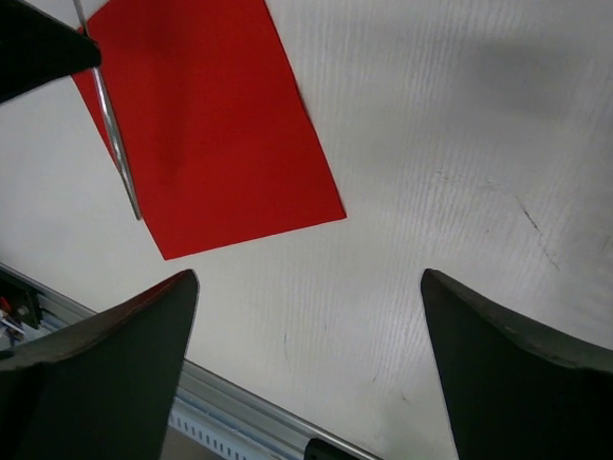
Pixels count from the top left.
[INFO] the point at 247,457 depth: 45.9cm
[INFO] distance between the point at 387,308 and the point at 493,100: 15.3cm
[INFO] more distant of the point at 493,100 / the point at 387,308: the point at 387,308
[INFO] camera-nearest of the point at 314,341 and the point at 369,163: the point at 369,163
